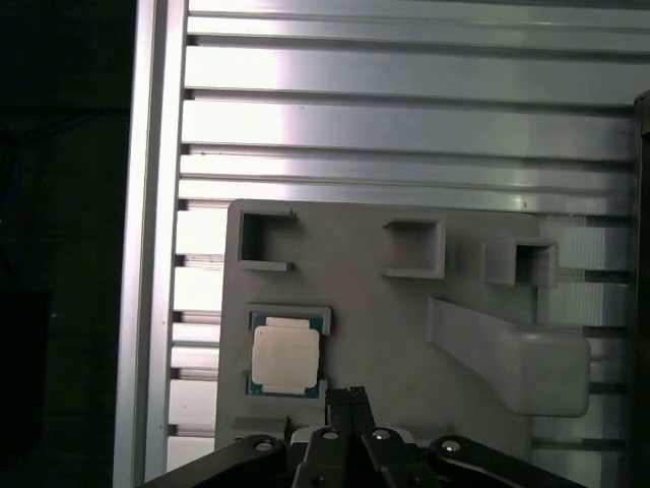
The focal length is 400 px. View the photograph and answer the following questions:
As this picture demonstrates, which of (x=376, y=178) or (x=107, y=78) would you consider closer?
(x=376, y=178)

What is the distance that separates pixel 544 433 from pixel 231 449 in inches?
10.54

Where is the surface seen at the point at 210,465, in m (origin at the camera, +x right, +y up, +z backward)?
(-0.027, -0.052, -0.096)

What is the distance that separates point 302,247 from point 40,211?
1160 mm

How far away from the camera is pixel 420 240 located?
0.278 meters

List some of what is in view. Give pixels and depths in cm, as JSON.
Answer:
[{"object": "cpu", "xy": [286, 358], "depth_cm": 26.3}, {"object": "grey fixture post", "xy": [508, 356], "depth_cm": 14.3}]

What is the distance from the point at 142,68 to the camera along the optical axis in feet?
0.944

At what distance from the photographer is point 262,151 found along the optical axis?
11.39 inches

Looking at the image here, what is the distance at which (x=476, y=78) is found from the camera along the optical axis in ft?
0.948

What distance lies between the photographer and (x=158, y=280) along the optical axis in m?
0.286

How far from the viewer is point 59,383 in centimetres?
110.8

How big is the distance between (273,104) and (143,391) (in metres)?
0.226

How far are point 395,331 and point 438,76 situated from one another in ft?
0.605

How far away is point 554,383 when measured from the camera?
13.8 centimetres

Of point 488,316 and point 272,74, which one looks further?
point 272,74

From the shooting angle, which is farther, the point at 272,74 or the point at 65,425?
the point at 65,425

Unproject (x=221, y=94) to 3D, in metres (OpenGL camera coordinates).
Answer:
(-0.073, 0.111, -0.291)

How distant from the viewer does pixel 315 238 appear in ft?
0.921
